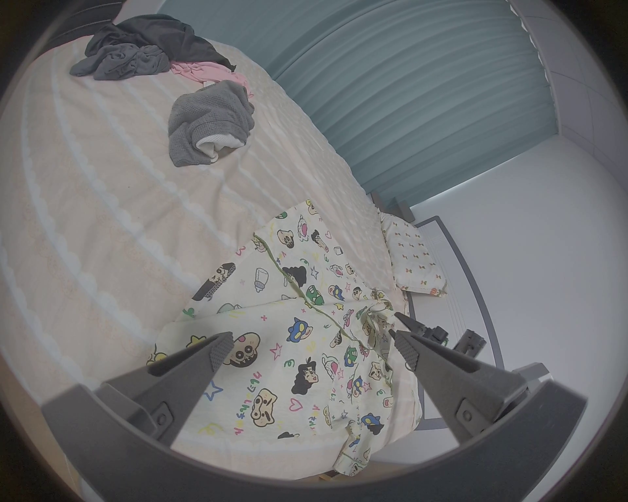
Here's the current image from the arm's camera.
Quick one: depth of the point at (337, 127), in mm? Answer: The depth is 1172 mm.
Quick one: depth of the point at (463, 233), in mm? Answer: The depth is 1009 mm.
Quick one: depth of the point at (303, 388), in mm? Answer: The depth is 216 mm.
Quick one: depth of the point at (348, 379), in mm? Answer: The depth is 298 mm.
